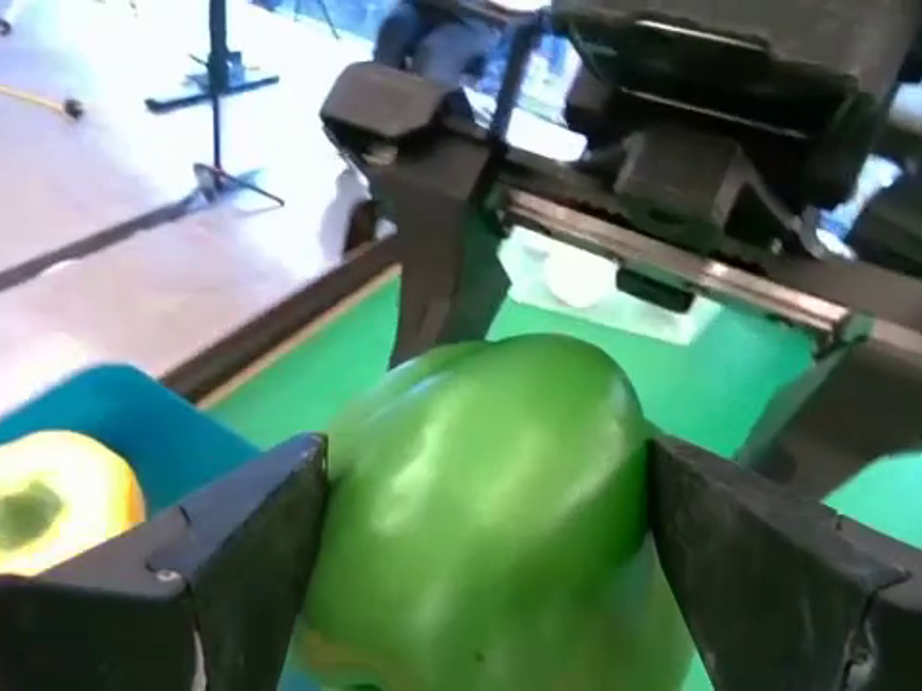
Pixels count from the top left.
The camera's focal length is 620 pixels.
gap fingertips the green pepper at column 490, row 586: 2.7 centimetres.
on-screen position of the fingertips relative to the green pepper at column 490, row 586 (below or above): Above.
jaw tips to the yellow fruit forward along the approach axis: 9.2 centimetres.
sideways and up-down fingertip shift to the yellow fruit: 15.2 centimetres left / 6.9 centimetres down.
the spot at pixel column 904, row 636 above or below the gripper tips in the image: Below.
